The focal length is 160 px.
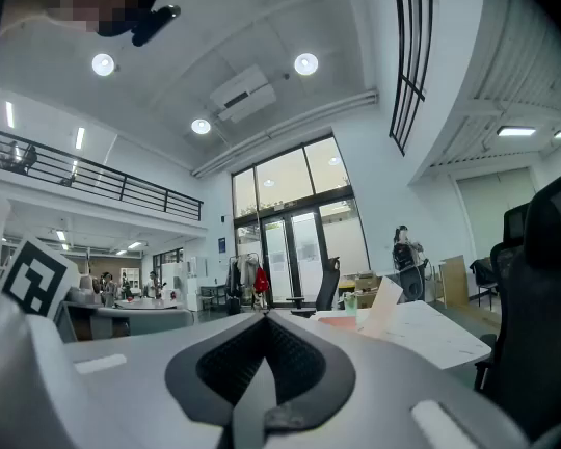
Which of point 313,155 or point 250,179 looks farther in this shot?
point 250,179

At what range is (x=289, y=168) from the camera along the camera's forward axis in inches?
167.71

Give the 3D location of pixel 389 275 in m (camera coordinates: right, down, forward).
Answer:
(1.862, 0.842, 2.326)

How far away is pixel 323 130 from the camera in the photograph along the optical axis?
382.1cm

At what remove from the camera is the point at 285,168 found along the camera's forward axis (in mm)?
4312

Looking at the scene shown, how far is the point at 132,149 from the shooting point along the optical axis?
2.98m

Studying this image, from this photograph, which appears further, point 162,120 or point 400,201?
point 162,120

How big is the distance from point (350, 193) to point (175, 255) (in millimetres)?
6133

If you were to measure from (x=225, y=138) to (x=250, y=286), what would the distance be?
4287 mm

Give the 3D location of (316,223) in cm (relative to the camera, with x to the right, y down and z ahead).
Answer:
(85.3, -1.7, 370.3)

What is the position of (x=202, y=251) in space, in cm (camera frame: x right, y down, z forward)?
(-252.1, 83.9, 461.9)

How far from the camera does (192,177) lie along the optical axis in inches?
191.22

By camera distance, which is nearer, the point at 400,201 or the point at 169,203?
the point at 400,201

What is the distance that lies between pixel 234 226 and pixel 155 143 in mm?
3432

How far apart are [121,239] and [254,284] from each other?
4842mm

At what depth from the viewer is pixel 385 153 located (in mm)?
3003

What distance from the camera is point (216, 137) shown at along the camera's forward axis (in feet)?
14.99

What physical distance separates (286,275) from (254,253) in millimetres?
1007

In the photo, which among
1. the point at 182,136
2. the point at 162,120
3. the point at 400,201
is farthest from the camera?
the point at 182,136

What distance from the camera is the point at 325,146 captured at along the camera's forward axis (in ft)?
12.94

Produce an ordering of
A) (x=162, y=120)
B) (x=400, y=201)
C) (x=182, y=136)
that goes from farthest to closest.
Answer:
(x=182, y=136), (x=162, y=120), (x=400, y=201)

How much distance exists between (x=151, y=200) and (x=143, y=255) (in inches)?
146.99

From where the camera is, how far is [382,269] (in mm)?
2695
